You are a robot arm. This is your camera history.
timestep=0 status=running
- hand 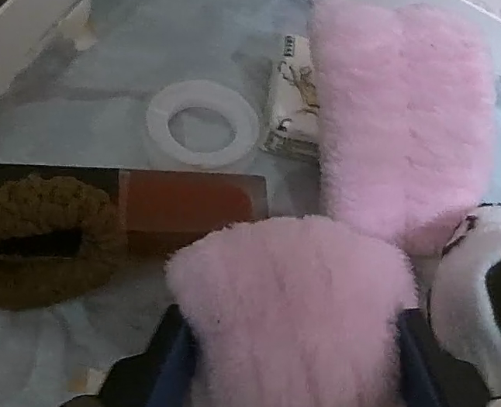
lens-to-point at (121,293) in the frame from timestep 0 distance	13.9cm
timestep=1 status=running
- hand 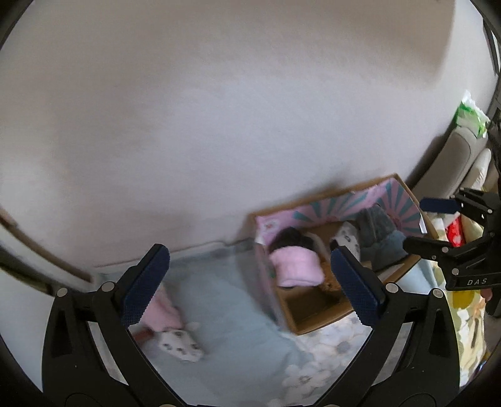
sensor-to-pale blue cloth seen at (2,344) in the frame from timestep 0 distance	12.5cm
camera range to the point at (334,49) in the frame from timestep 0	14.9cm
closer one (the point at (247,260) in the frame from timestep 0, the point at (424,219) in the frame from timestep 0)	The point at (247,260) in the frame from timestep 0
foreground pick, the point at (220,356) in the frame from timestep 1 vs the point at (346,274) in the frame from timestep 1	The point at (346,274) in the frame from timestep 1
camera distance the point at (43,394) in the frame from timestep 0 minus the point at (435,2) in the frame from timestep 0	-8.4cm
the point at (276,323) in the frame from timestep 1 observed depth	26.8cm
